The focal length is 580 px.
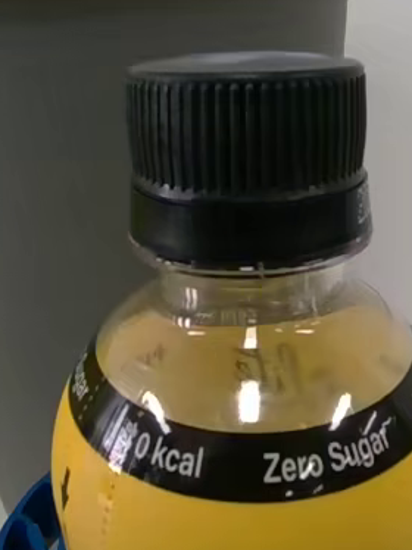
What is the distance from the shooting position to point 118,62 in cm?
14.9

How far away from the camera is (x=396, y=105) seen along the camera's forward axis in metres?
0.32

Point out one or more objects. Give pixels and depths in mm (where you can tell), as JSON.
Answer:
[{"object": "gray bin", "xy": [27, 166], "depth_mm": 164}, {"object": "yellow bottle", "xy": [253, 518]}]

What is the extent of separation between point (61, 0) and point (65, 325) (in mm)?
97

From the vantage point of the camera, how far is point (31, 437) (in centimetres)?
21.9

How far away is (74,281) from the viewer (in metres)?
0.18

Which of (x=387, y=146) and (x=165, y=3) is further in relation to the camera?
(x=387, y=146)

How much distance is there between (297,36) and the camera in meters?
0.17

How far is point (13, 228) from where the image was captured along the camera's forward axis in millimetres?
175

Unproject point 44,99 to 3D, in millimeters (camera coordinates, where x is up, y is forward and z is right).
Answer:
(46, 153, -42)

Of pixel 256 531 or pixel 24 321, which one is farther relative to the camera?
pixel 24 321

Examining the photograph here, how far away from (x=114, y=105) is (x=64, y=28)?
0.072 feet

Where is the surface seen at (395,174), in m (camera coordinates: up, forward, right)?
(0.061, 0.340, 0.115)

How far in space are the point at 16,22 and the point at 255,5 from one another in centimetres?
6.2

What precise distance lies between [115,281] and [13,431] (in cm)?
8.2

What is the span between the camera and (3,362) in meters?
0.20

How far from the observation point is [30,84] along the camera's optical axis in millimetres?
152

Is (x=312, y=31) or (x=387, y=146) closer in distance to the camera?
(x=312, y=31)
